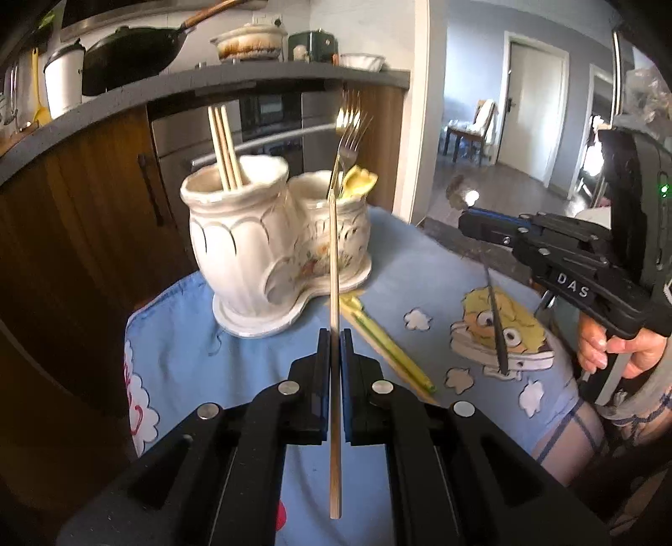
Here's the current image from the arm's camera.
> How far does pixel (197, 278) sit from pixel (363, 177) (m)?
approx. 0.232 m
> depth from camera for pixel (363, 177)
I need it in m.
approx. 0.200 m
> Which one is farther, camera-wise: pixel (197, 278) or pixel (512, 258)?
pixel (512, 258)
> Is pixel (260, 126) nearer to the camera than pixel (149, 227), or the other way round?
pixel (149, 227)
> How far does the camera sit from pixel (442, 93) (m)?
approx. 0.978 m
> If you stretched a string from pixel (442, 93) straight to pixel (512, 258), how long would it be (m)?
approx. 0.993 m
